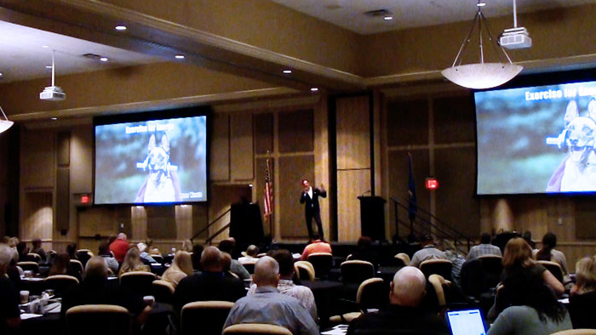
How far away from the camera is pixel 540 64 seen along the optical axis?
14.0 metres

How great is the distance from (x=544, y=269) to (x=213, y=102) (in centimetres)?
1261

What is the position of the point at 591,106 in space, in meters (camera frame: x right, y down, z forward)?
(5.18, -1.07, 14.04)

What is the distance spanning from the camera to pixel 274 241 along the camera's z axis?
56.4ft

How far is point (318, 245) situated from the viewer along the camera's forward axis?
12503mm

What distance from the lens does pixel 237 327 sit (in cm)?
443

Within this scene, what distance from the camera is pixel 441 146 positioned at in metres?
16.0

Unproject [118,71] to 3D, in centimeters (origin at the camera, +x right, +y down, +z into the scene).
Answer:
(-421, -225, 1894)

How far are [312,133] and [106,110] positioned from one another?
17.1 ft

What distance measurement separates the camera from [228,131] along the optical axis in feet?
59.8

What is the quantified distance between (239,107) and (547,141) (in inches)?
274

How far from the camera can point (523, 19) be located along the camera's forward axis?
571 inches

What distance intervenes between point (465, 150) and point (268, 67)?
14.8 ft

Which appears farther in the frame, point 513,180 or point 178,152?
point 178,152

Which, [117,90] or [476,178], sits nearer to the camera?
[476,178]

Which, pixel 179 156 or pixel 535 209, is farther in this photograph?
pixel 179 156

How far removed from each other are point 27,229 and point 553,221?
13365 mm

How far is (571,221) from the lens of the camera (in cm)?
1460

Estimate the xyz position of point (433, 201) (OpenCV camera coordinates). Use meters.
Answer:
(2.71, 0.69, 15.96)

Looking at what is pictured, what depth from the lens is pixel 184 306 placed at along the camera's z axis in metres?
5.70

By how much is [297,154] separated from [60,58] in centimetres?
554
